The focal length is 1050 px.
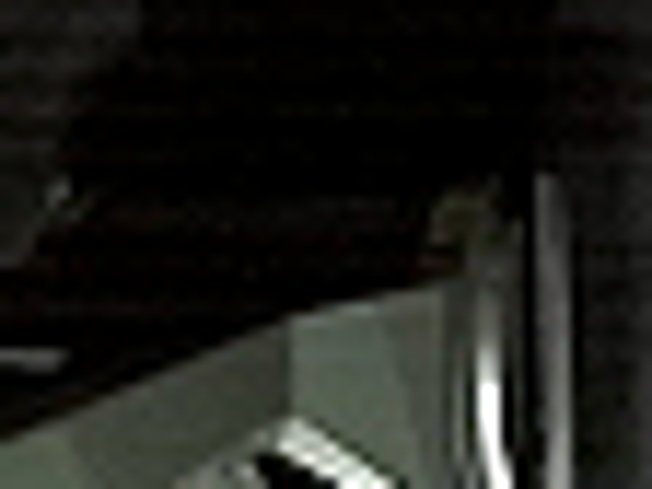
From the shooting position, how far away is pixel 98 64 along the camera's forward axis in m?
0.52

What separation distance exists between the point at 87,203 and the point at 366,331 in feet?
0.60

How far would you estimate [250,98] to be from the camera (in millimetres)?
482

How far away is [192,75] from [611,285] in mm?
218

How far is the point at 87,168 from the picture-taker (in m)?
0.52

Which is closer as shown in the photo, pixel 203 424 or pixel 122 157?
pixel 203 424

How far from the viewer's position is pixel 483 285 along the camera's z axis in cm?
35.0

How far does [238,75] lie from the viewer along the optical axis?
0.49 meters

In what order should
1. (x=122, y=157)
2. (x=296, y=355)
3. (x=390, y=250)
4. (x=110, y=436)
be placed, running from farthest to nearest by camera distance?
1. (x=122, y=157)
2. (x=390, y=250)
3. (x=296, y=355)
4. (x=110, y=436)

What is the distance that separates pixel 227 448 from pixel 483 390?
0.448 feet

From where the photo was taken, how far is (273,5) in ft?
1.57

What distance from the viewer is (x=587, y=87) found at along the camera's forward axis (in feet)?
1.34

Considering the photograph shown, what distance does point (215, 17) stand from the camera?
1.617ft

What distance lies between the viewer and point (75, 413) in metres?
0.18

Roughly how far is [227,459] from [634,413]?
0.739 ft

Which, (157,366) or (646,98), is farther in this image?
(646,98)

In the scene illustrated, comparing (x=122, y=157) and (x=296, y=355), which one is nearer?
(x=296, y=355)

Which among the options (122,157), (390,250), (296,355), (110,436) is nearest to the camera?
(110,436)

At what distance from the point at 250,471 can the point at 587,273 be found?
0.18 metres

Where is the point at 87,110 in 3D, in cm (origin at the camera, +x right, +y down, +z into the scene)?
(-11.5, -6.6, 52.2)

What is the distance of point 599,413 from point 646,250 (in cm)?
6.6

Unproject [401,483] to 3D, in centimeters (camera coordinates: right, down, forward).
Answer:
(2.3, 7.1, 32.4)

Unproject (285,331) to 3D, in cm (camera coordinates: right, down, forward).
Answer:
(-0.9, 2.1, 26.0)
